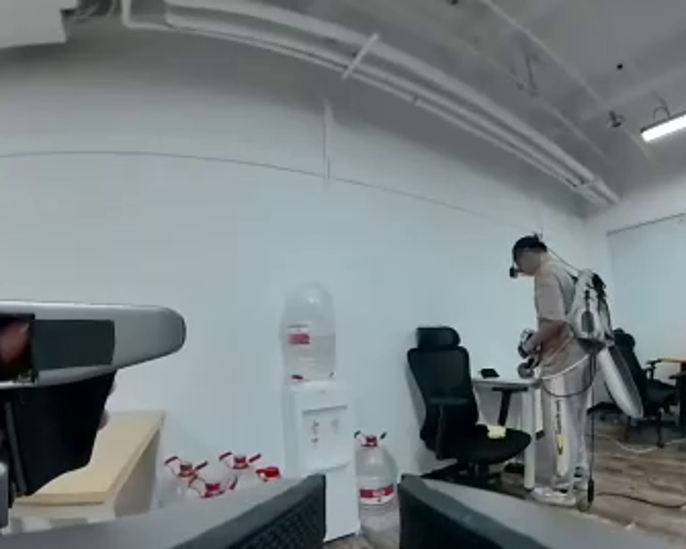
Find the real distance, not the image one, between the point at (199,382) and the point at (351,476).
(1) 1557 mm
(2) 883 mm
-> 2
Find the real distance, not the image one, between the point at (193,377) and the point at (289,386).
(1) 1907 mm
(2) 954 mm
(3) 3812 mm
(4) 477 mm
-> 4
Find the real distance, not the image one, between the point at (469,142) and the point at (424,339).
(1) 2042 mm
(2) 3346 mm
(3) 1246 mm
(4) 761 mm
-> 1
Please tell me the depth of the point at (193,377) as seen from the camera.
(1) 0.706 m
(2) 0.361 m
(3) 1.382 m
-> 3
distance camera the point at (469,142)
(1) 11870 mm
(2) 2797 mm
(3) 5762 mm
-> 2
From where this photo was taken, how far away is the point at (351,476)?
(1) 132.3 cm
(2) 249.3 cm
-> 1
